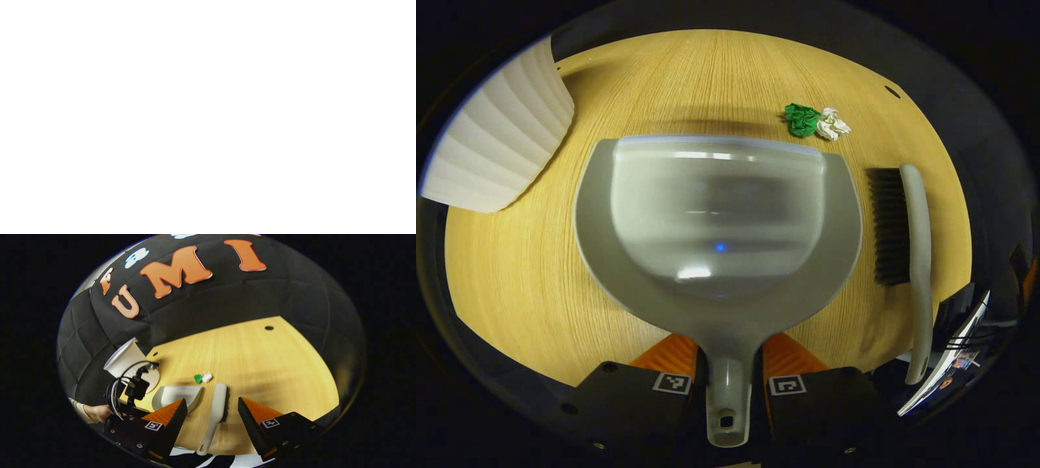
<question>What is the distance between the camera and point x=154, y=288? Reply in plain English.</question>
<answer>It's 407 millimeters away.</answer>
<question>Tell me the distance between the camera and the broom located at x=216, y=406. Reply in plain English.</question>
<answer>Somewhere near 222 millimeters.</answer>
<question>Looking at this photo, what's the depth of the dustpan located at x=177, y=396? Reply in plain English.</question>
<answer>Roughly 343 millimeters.</answer>
<question>Could you work out the distance between the trash located at x=203, y=377 and the dustpan located at x=177, y=396? Reply in plain English.</question>
<answer>Best guess: 128 millimeters.</answer>
<question>Of point x=150, y=357 and the trash located at x=203, y=377, which one is farther from the camera? Reply in plain English.</question>
<answer>I'd go with point x=150, y=357.</answer>
<question>How far away from the viewer does the bin located at x=124, y=361 sit? Reply in plain English.</question>
<answer>Looks like 329 millimeters.</answer>
